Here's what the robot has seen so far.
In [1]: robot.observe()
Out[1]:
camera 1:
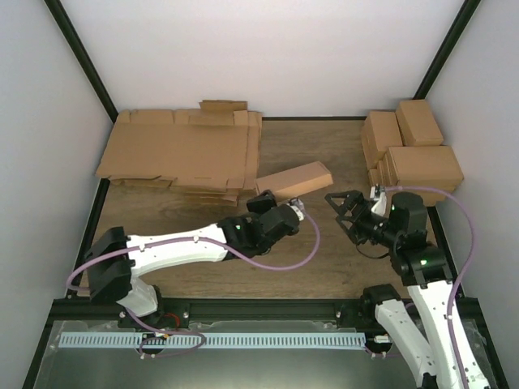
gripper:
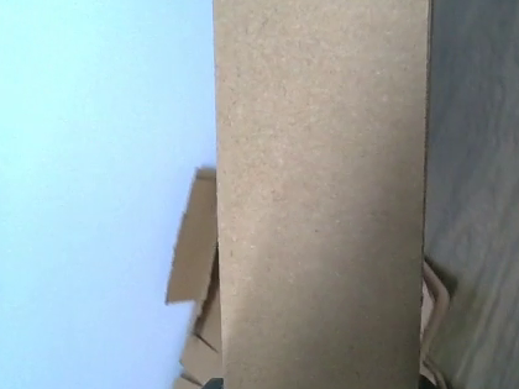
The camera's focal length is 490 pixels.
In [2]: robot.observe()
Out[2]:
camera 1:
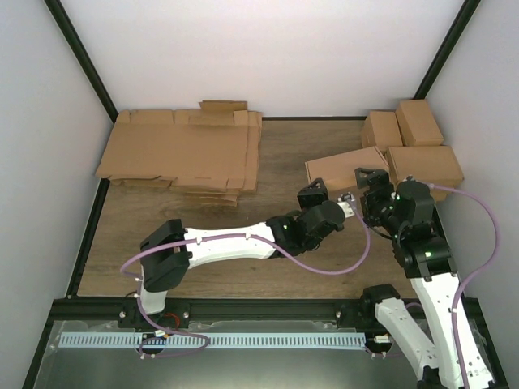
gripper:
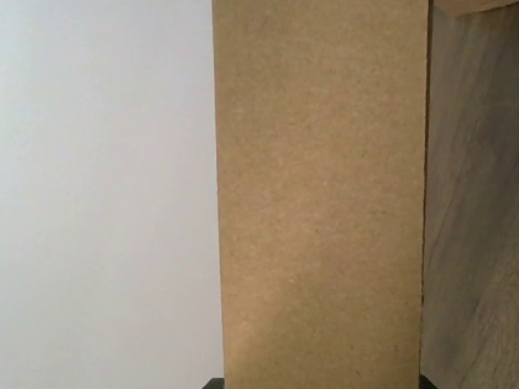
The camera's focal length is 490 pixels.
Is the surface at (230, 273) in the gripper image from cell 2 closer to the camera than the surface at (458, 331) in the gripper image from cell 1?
yes
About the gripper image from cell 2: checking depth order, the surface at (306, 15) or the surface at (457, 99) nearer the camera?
the surface at (306, 15)
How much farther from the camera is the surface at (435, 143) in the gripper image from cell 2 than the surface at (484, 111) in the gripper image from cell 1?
16.1 cm
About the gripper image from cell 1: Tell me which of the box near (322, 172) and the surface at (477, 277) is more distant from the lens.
the surface at (477, 277)
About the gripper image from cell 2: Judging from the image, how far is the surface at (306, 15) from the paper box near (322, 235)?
about 3.1 cm
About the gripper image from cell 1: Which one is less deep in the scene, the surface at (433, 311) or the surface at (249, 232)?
the surface at (249, 232)
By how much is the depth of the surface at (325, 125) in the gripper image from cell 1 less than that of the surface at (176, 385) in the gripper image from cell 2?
55.3 cm
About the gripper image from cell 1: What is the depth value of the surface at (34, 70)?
about 51.7 cm
